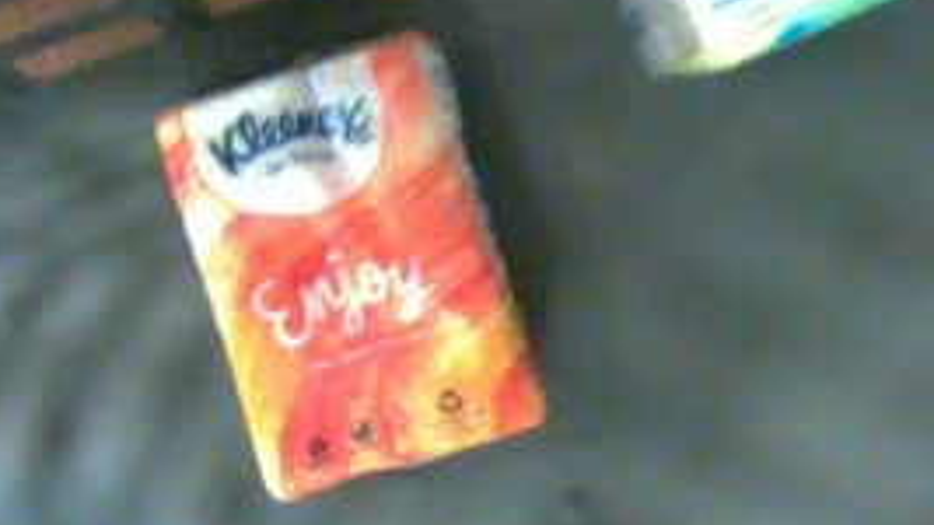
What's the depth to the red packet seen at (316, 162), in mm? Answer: 206 mm.
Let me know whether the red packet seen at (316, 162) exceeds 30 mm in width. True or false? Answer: True.
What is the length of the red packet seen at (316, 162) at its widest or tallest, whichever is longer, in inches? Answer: 2.9 in.
